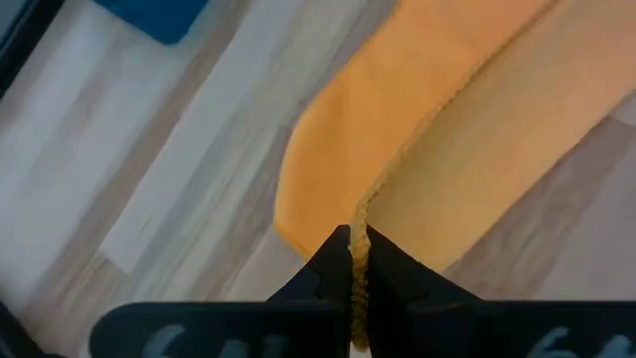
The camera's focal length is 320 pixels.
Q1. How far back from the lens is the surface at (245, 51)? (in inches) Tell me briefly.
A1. Approximately 11.4 inches.

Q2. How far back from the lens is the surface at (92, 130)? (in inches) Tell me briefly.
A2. Approximately 12.6 inches.

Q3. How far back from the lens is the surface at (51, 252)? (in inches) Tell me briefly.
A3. Approximately 12.1 inches.

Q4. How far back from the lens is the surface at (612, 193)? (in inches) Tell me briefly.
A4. Approximately 7.9 inches.

